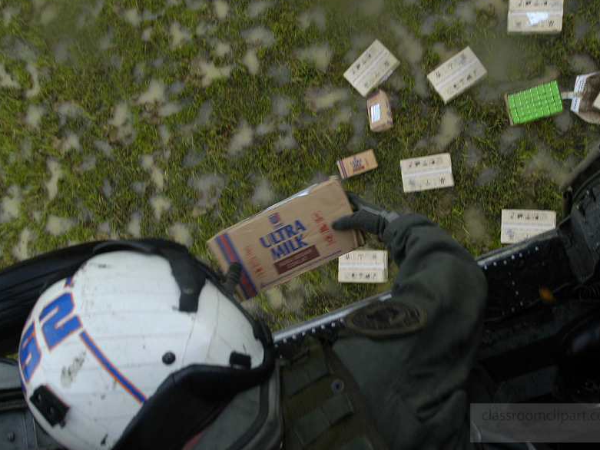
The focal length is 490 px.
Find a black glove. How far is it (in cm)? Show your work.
Location: (365, 216)
Opposite edges: (334, 220), (397, 217)
Span in the image = √((397 − 334)² + (220 − 217)²) = 63 px
Physical span ≈ 13.8 cm
Distance from the camera = focal length × physical span ÷ span in the image = 490 × 13.8 ÷ 63 = 107.3 cm
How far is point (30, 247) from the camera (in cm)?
157.7
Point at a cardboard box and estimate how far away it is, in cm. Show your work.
Location: (286, 238)
Opposite edges: (222, 269), (349, 207)
Span in the image = √((349 − 222)² + (269 − 207)²) = 141 px
Physical span ≈ 32.9 cm
Distance from the camera = focal length × physical span ÷ span in the image = 490 × 32.9 ÷ 141 = 114.3 cm
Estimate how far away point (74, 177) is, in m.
1.562
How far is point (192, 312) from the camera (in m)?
0.762
